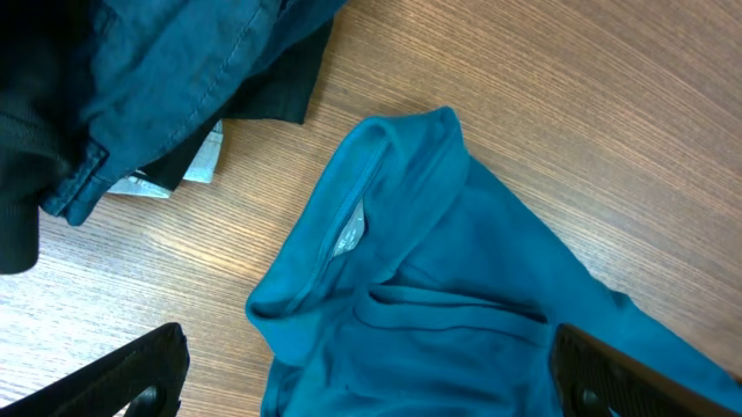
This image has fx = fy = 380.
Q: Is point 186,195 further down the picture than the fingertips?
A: no
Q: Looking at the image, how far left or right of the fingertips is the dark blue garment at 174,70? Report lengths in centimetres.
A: left 9.0 centimetres
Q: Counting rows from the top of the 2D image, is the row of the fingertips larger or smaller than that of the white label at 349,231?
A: larger
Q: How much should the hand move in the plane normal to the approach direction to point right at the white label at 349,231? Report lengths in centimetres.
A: left 1.6 centimetres / down 6.1 centimetres
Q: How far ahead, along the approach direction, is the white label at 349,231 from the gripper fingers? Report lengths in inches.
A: 6.5 inches
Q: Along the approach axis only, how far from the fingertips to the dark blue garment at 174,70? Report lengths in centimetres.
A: 11.1 centimetres
